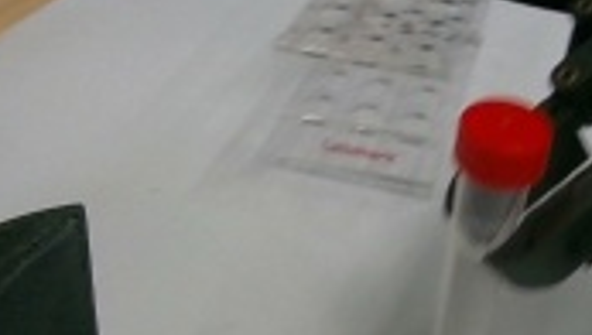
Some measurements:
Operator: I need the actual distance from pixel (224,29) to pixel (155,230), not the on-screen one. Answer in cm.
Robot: It's about 18.3cm.
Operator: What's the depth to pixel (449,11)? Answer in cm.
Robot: Looks like 37.1cm.
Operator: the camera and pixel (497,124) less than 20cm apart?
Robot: yes
